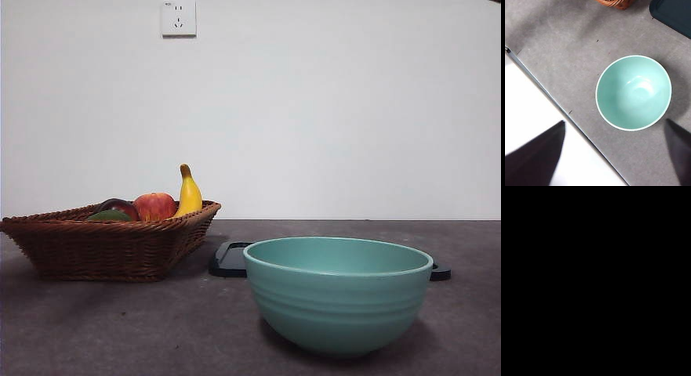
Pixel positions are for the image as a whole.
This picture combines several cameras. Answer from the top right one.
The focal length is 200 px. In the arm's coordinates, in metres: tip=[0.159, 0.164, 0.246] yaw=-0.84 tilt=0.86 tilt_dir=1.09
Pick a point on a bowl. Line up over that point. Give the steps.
Bowl: at (633, 93)
Where the gripper would land: (668, 151)
Error right in the image ~ -0.050 m
Error up in the image ~ 0.100 m
Image right, in the arm's axes = (cos(yaw), sin(yaw)) = (cos(-0.84), sin(-0.84)) = (0.667, -0.745)
Image up, in the arm's axes = (-sin(yaw), cos(yaw)) = (0.745, 0.667)
Move = error right * image right + error up * image up = -0.050 * (0.667, -0.745) + 0.100 * (0.745, 0.667) = (0.041, 0.104) m
Target = tip + move = (0.159, 0.164) + (0.041, 0.104) = (0.200, 0.268) m
Distance to move = sqrt(0.041**2 + 0.104**2) = 0.112 m
Lined up already (within 0.02 m)? 0.112 >= 0.02, so no
